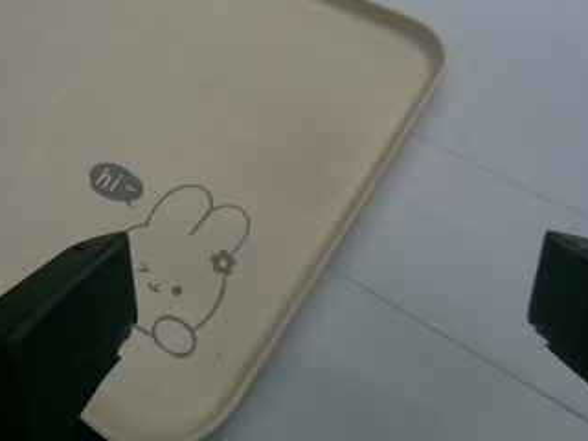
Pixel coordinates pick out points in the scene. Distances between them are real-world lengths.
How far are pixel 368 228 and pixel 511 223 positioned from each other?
2.88 inches

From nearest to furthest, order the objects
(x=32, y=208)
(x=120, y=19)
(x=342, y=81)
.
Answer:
(x=32, y=208) < (x=342, y=81) < (x=120, y=19)

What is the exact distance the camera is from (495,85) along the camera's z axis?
238 millimetres

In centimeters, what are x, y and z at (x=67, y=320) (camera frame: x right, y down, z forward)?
(-3.8, 1.7, 6.7)

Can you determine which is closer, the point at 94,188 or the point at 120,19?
the point at 94,188

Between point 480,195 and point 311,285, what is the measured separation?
102 mm

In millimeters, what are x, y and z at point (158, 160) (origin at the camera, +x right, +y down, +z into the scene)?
(-72, -32, 213)

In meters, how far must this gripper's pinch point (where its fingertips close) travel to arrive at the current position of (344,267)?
0.081

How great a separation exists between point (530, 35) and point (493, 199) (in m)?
0.128

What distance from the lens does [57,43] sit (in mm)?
250

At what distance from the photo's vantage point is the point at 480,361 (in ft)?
0.569

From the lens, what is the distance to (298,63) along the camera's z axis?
0.794 feet

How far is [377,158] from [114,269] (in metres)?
0.161

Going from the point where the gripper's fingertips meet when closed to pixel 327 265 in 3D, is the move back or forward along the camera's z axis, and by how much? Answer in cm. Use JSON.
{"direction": "forward", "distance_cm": 7.8}

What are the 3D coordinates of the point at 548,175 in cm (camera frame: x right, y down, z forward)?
(13.6, -2.4, 21.3)

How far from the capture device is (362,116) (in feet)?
0.739

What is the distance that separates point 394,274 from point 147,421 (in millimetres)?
124

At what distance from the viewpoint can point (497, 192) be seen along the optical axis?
8.20 inches

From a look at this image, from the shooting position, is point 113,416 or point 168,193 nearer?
point 113,416

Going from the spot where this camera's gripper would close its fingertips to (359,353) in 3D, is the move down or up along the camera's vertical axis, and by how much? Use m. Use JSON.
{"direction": "down", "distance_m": 0.052}

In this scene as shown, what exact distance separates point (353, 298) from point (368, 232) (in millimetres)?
34

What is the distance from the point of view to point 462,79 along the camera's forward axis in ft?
0.784

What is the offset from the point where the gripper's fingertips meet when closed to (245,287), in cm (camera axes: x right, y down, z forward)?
(-3.1, 2.5, 7.2)

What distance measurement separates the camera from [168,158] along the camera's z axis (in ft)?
0.700

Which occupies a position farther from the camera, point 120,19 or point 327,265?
point 120,19

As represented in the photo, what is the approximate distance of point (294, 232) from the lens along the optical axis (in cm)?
19.7

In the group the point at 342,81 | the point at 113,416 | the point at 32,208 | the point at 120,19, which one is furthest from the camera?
the point at 120,19
